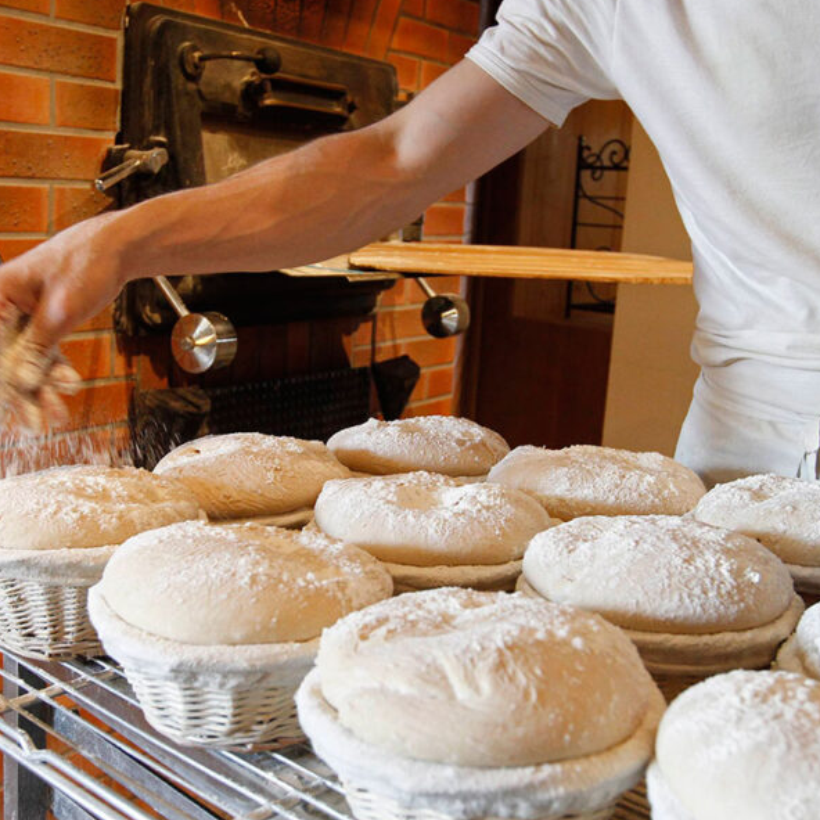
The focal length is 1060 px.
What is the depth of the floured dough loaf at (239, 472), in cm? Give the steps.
Edge pixels: (154, 473), (351, 473)
Real size ≈ 20.4 cm
Size in pixels = 351 - 154 = 197 px
Depth = focal length · real size / size in pixels = 1060 · 20.4 / 197 = 109.8 cm
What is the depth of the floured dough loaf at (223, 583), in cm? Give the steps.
Edge pixels: (95, 585), (392, 583)
Real size ≈ 21.8 cm
Size in pixels = √((392 - 95)² + (585 - 583)²) = 297 px
Depth = focal length · real size / size in pixels = 1060 · 21.8 / 297 = 77.8 cm
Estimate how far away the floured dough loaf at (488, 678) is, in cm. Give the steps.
Edge pixels: (315, 662), (663, 699)
Real size ≈ 20.5 cm
Size in pixels = √((663 - 315)² + (699 - 662)²) = 350 px
Depth = focal length · real size / size in pixels = 1060 · 20.5 / 350 = 62.1 cm
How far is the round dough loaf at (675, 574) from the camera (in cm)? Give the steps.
Edge pixels: (522, 566), (793, 583)
Real size ≈ 20.2 cm
Size in pixels = √((793 - 522)² + (583 - 566)²) = 272 px
Depth = focal length · real size / size in pixels = 1060 · 20.2 / 272 = 78.7 cm
